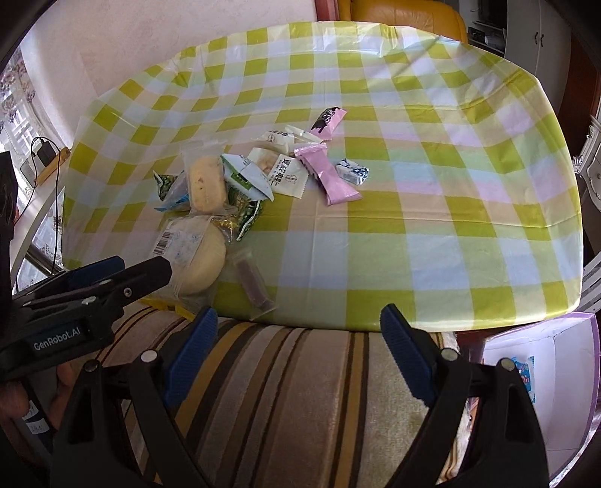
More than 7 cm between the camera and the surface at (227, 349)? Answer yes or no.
Yes
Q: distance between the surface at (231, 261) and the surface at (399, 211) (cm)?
17.2 cm
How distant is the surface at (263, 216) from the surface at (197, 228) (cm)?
7.2 cm
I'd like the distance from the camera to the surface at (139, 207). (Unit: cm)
28.6 cm
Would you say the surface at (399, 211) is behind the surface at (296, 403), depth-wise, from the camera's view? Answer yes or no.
Yes
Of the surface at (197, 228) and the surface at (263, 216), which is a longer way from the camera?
The surface at (263, 216)
